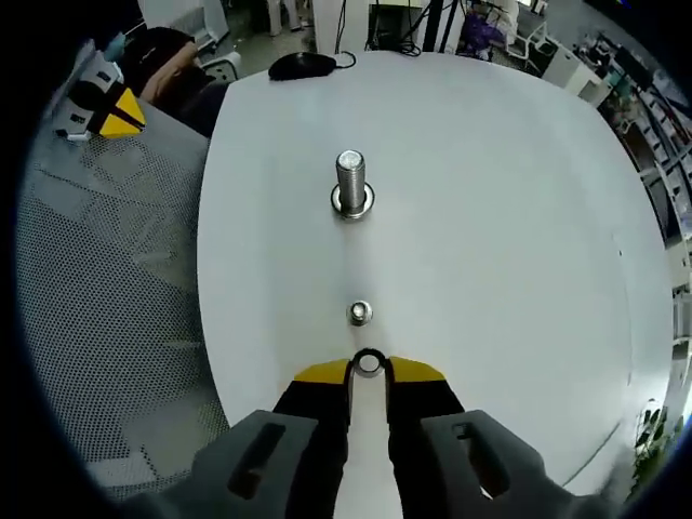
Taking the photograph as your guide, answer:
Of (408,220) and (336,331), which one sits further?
(408,220)

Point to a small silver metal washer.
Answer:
[370, 363]

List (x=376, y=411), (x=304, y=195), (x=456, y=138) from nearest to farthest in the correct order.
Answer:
(x=376, y=411)
(x=304, y=195)
(x=456, y=138)

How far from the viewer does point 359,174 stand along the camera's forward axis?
144 millimetres

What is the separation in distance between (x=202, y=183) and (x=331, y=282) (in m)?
0.197

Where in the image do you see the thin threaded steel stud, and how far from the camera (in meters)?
[360, 313], 0.170 meters

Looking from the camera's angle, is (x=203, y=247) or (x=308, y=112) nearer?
(x=203, y=247)

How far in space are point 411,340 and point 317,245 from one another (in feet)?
0.358

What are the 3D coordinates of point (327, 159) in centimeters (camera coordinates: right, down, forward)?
(-3.3, -10.2, 21.5)

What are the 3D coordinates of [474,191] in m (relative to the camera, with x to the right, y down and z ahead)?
(0.118, -0.069, 0.207)

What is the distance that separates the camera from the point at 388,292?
18.0 centimetres

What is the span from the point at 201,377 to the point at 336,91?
1.256 feet

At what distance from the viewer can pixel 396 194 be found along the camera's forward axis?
0.670 feet

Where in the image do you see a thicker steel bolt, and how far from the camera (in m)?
(350, 184), 0.152 m

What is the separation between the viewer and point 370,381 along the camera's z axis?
162 mm

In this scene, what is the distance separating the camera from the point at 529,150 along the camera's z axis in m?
0.231

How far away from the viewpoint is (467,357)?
0.165m

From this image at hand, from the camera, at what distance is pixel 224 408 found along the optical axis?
0.490ft

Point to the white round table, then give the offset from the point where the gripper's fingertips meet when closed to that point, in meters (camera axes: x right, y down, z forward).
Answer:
(508, 216), offset (0.145, -0.100, 0.073)

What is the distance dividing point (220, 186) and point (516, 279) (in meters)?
0.322

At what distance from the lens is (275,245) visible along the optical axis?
0.625 ft
